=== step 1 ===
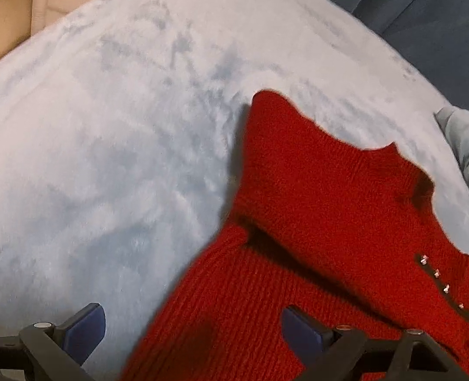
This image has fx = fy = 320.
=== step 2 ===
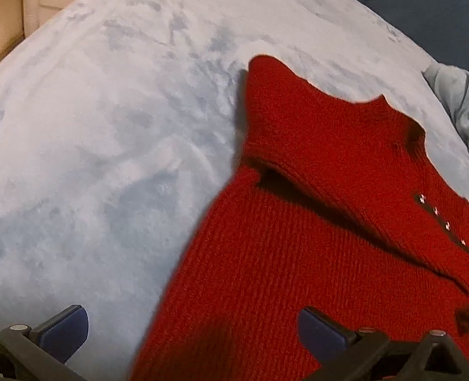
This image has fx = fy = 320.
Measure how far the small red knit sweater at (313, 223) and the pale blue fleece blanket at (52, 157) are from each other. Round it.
24cm
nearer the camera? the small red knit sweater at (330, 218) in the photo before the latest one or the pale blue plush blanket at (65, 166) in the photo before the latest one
the pale blue plush blanket
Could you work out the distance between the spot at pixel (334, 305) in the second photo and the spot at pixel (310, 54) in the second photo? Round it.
44cm
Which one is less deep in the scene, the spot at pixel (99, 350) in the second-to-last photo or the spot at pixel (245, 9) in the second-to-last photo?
the spot at pixel (99, 350) in the second-to-last photo
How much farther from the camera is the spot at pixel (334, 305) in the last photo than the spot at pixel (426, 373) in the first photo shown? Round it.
19cm
